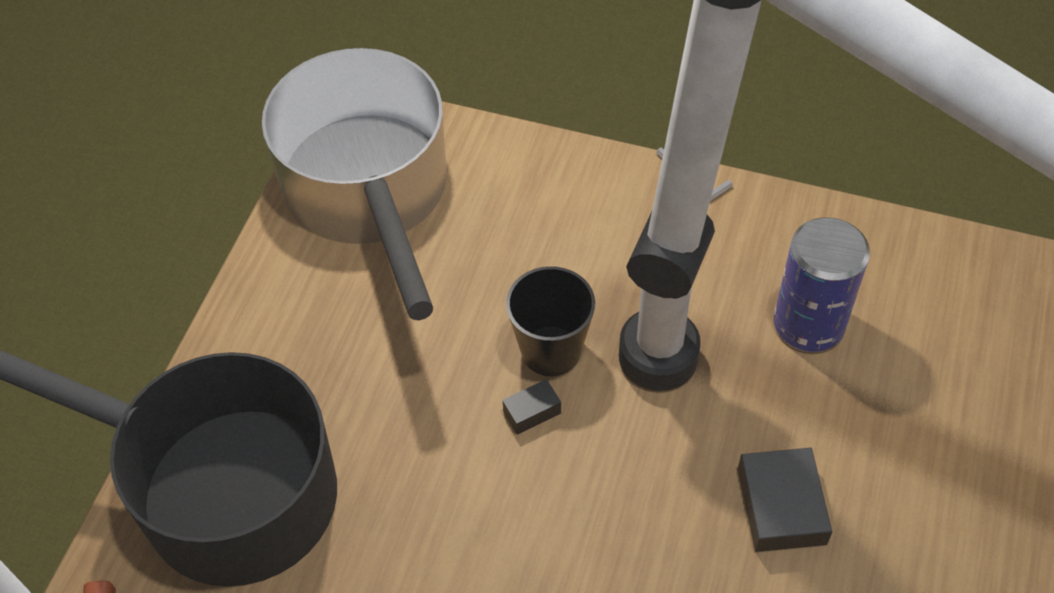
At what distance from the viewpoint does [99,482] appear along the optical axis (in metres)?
1.852

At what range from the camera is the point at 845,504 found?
1.125m

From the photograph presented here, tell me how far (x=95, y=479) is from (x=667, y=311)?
1061 mm

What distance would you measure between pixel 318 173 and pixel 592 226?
280 mm

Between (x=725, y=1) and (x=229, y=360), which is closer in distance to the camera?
(x=725, y=1)

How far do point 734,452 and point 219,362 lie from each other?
44.6 centimetres

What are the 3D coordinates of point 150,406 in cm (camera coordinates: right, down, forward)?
(-31.3, 9.2, 110.8)

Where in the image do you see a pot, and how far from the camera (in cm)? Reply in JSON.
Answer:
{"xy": [213, 461], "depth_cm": 115.5}

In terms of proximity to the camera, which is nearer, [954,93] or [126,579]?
[954,93]

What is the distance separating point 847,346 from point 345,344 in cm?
45.8

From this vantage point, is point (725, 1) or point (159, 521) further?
point (159, 521)

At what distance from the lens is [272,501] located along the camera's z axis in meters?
1.133

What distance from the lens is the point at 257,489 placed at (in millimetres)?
1140

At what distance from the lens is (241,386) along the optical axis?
1148 millimetres

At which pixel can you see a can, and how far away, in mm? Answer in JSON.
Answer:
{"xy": [820, 284], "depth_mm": 1120}

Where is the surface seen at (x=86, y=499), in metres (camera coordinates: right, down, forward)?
(-0.607, 0.279, 1.838)

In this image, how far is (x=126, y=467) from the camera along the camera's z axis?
1086 mm

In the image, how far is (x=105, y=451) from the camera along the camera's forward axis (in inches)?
73.96

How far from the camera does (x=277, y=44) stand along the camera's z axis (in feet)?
7.621
